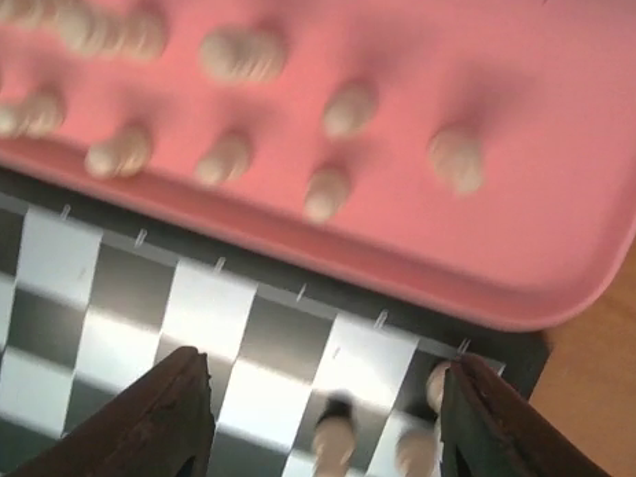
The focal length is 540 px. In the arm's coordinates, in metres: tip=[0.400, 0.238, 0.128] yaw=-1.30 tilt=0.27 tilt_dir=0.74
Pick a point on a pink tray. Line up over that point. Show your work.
Pink tray: pixel (548, 4)
Going straight down, the gripper lands at: (370, 218)
Error right in the picture: about 0.059 m
Error up in the picture: about 0.077 m
Picture right, in the arm's axes = (cos(yaw), sin(yaw)) = (cos(-1.30), sin(-1.30)) = (0.267, -0.964)
Picture up, in the arm's axes = (-sin(yaw), cos(yaw)) = (0.964, 0.267)
Move = error right * picture right + error up * picture up = 0.059 * (0.267, -0.964) + 0.077 * (0.964, 0.267) = (0.090, -0.036) m
New position = tip + move = (0.400, 0.238) + (0.090, -0.036) = (0.490, 0.202) m
Distance to move = sqrt(0.090^2 + (-0.036)^2) = 0.097 m
Lined up to begin with (within 0.02 m)? 0.097 >= 0.02, so no
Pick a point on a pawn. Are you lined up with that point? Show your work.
Pawn: pixel (124, 156)
Going straight down, the gripper lands at: (370, 218)
Error right in the picture: about -0.090 m
Error up in the picture: about 0.024 m
Picture right, in the arm's axes = (cos(yaw), sin(yaw)) = (cos(-1.30), sin(-1.30)) = (0.267, -0.964)
Picture up, in the arm's axes = (-sin(yaw), cos(yaw)) = (0.964, 0.267)
Move = error right * picture right + error up * picture up = -0.090 * (0.267, -0.964) + 0.024 * (0.964, 0.267) = (-0.001, 0.093) m
New position = tip + move = (0.400, 0.238) + (-0.001, 0.093) = (0.399, 0.331) m
Distance to move = sqrt((-0.001)^2 + 0.093^2) = 0.093 m
Lined up (within 0.02 m)? 0.093 >= 0.02, so no
